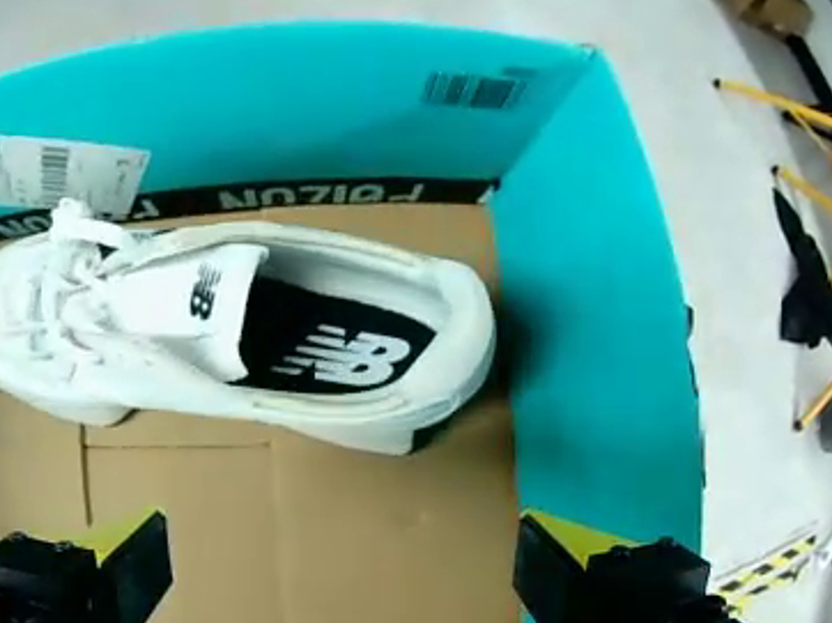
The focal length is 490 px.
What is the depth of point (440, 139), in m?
0.211
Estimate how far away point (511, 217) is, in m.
0.250
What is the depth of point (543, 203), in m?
0.212
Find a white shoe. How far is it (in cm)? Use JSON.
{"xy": [224, 336], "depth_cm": 16.1}
